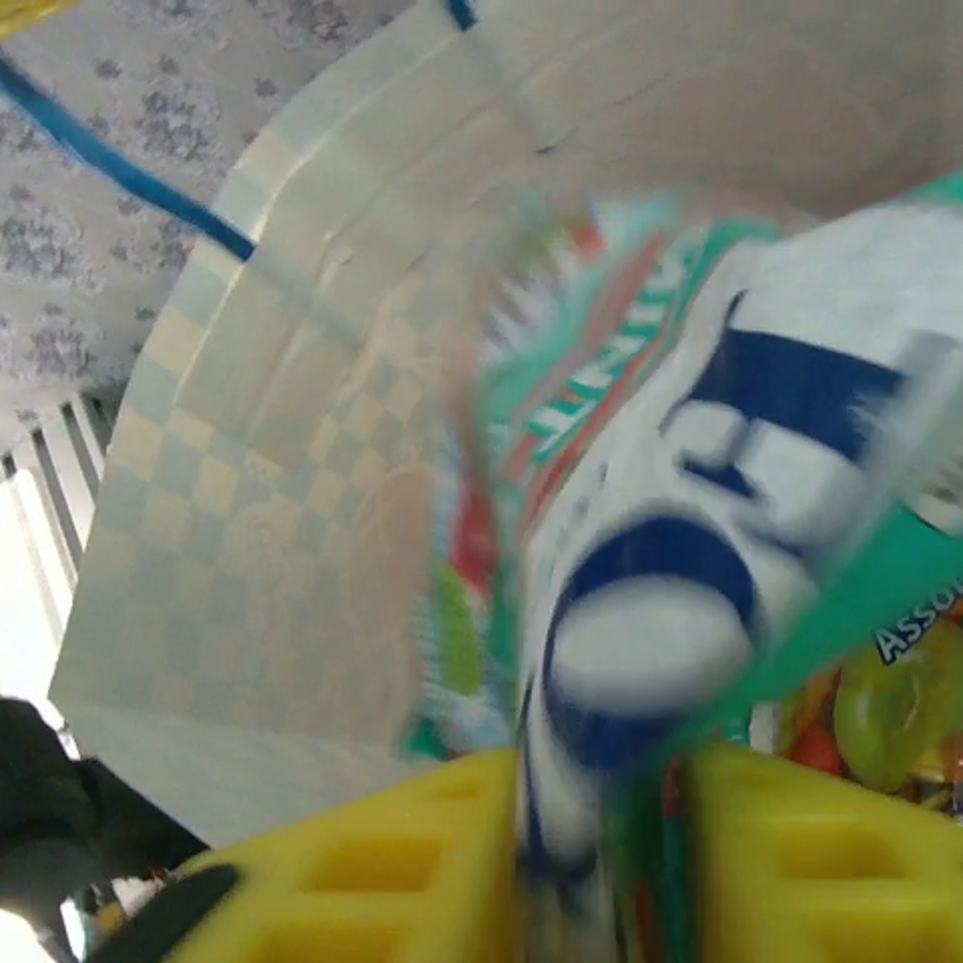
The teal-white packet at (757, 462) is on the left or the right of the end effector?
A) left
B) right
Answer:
B
